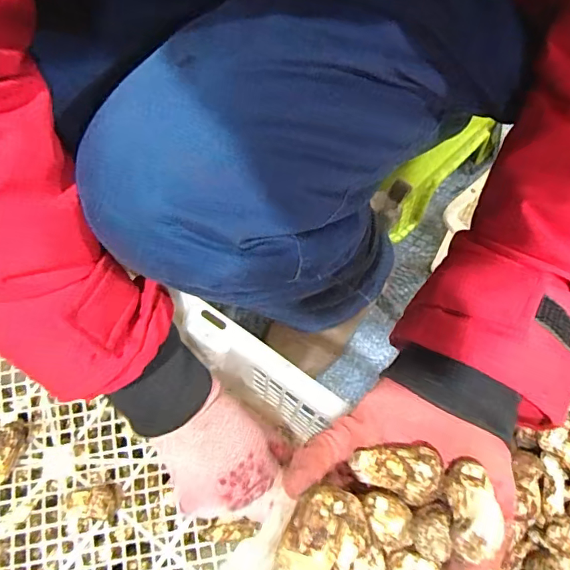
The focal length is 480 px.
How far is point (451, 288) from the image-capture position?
28.2 cm

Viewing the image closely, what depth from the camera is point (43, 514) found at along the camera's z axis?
0.437 m

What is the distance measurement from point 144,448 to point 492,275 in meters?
0.354

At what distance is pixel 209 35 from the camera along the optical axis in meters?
0.238

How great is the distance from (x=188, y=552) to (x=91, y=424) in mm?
151

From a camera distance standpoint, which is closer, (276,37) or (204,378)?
(276,37)

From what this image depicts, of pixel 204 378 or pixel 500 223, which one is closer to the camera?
pixel 500 223

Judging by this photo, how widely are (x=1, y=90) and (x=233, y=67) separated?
110 mm

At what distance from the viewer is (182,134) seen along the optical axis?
0.223m

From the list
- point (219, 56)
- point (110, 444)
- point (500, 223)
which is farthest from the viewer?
point (110, 444)

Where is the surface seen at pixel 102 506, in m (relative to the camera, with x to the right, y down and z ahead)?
(-0.161, 0.196, 0.421)

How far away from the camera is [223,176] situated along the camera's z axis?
0.230 m

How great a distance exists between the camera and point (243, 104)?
22.7cm

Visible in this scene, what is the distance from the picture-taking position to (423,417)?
0.915ft

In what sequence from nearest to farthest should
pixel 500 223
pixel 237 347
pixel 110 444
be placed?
pixel 500 223 → pixel 237 347 → pixel 110 444

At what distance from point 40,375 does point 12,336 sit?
2.9 cm

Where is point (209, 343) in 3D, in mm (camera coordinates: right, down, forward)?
(-53, 41, 338)

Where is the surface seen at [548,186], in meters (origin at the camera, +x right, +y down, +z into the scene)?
(0.148, -0.055, 0.268)

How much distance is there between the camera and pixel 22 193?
0.234 meters

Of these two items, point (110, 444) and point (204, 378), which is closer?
point (110, 444)

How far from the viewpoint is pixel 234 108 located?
226 millimetres

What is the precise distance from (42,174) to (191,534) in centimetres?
34.4

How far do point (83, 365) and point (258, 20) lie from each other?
0.680ft
